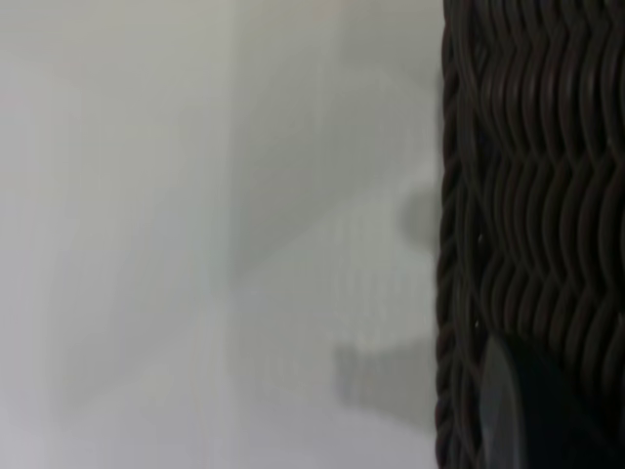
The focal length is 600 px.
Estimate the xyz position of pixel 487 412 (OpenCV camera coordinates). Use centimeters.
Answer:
(3.4, 3.5, 12.3)

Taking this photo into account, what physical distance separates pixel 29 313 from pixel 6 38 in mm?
132

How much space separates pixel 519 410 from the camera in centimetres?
9.6

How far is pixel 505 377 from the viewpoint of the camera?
10.8 centimetres

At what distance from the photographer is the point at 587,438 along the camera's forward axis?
8.9 cm

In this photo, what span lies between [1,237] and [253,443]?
0.159 metres

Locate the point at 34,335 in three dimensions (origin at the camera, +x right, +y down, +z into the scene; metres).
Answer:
(-0.139, 0.046, 0.295)

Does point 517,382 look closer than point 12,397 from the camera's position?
Yes

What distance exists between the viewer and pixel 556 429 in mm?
90

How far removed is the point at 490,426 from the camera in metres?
0.118

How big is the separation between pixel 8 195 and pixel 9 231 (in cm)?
1.7

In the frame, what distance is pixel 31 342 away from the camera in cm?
29.6

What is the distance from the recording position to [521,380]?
105 millimetres

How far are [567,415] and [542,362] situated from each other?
18 mm

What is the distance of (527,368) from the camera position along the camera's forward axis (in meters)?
0.109

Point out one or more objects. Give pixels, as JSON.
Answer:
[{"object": "dark woven wall", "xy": [546, 195]}]
